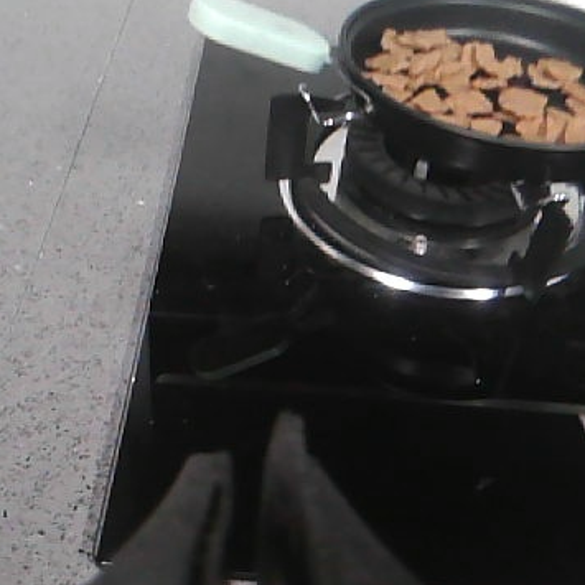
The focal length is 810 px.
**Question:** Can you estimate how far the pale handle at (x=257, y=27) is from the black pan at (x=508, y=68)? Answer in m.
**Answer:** Estimated: 0.155 m.

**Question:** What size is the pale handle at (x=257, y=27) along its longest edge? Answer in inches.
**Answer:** Approximately 2.5 in.

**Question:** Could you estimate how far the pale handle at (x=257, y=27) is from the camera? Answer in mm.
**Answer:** Roughly 345 mm from the viewpoint.

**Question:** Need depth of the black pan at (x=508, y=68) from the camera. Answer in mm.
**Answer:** Approximately 427 mm.

